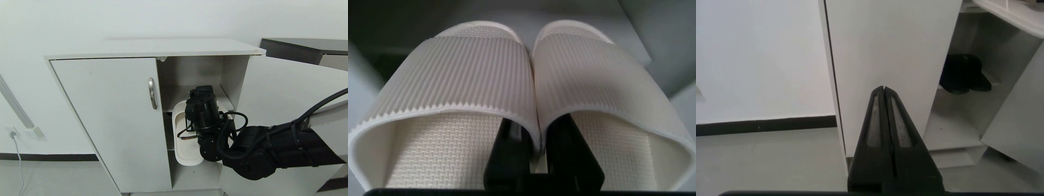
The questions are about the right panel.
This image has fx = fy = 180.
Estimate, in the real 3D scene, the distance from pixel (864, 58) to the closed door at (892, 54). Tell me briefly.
Roughly 56 mm.
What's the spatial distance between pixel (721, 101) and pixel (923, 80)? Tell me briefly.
Around 739 mm.
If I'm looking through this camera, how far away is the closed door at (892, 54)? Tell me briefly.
Maybe 344 mm.
